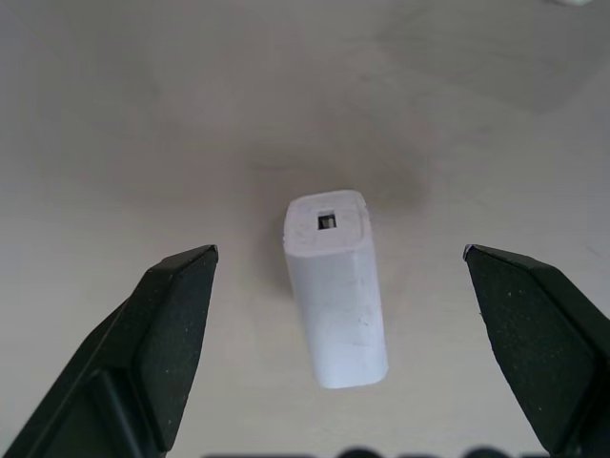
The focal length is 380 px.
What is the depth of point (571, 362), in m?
0.063
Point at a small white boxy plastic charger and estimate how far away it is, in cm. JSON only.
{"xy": [329, 250], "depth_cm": 9.1}
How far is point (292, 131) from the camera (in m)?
0.108
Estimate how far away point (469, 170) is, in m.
0.111
